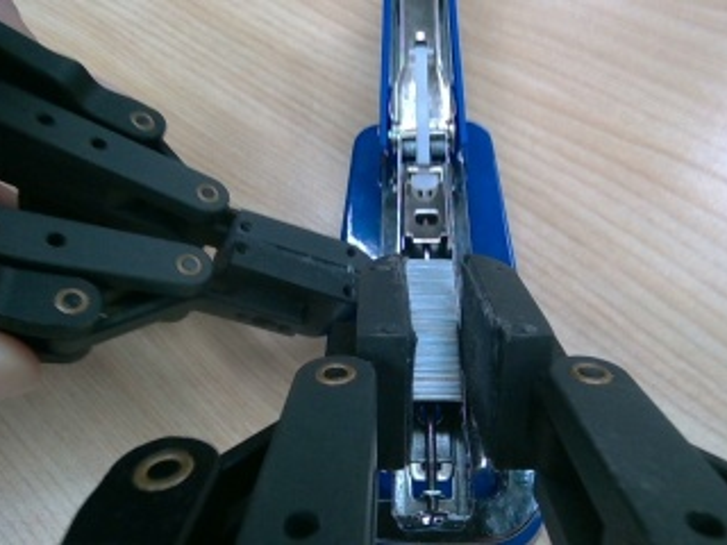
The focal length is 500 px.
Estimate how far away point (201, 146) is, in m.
0.188
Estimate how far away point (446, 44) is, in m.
0.158
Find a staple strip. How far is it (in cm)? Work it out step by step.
Pixel: (435, 334)
Opposite edges: (429, 260), (439, 401)
Span in pixels = sqrt((439 - 429)^2 + (401 - 260)^2) = 141 px
True span: about 3.0 cm
Depth = focal length * true span / span in pixels = 500 * 3.0 / 141 = 10.6 cm
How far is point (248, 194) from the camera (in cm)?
17.7
